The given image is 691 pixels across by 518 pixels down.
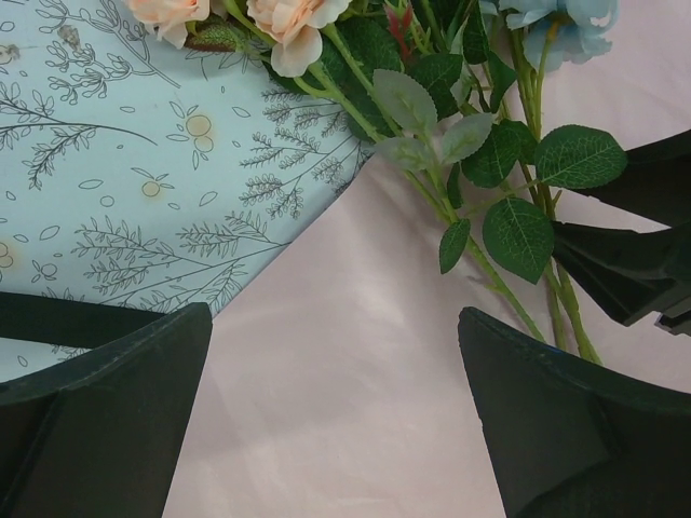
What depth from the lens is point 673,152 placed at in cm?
18.4

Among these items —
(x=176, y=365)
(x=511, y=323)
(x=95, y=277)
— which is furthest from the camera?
(x=511, y=323)

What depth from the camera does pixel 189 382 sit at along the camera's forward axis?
0.130 metres

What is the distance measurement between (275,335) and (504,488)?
0.528 ft

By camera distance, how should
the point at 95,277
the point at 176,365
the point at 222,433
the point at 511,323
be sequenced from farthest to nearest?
the point at 511,323 → the point at 222,433 → the point at 95,277 → the point at 176,365

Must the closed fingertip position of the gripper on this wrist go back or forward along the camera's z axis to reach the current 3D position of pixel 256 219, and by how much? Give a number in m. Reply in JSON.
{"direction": "forward", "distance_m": 0.090}

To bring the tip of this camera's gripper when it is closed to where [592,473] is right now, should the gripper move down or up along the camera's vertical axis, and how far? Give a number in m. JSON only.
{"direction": "down", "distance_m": 0.018}

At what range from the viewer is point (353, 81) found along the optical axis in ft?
0.763

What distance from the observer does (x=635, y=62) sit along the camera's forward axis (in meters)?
0.301

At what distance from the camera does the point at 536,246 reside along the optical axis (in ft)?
0.674

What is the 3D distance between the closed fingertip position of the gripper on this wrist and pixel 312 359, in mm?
114

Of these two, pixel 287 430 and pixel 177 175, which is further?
pixel 287 430

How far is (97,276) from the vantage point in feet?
0.722

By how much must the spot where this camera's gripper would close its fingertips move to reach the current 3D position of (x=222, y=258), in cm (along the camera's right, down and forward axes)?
(-6.2, -2.0, 8.7)

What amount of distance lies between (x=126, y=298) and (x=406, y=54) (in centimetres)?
19.7

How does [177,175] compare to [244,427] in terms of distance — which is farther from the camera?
[244,427]

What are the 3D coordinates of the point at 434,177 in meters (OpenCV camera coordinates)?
(0.053, -0.047, 0.231)

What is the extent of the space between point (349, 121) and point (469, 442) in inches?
8.98

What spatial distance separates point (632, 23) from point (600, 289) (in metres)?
0.211

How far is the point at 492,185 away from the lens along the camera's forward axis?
0.213 metres

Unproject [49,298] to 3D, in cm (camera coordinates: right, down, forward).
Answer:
(-14.8, 1.8, 21.5)

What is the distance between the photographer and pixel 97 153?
21.5 cm

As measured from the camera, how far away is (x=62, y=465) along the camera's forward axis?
0.231ft

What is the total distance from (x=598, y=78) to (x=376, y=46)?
179 millimetres

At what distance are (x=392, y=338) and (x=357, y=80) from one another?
0.506ft

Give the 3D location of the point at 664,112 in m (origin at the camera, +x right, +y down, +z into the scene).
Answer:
(0.244, -0.112, 0.312)

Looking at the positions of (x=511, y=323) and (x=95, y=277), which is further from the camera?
(x=511, y=323)
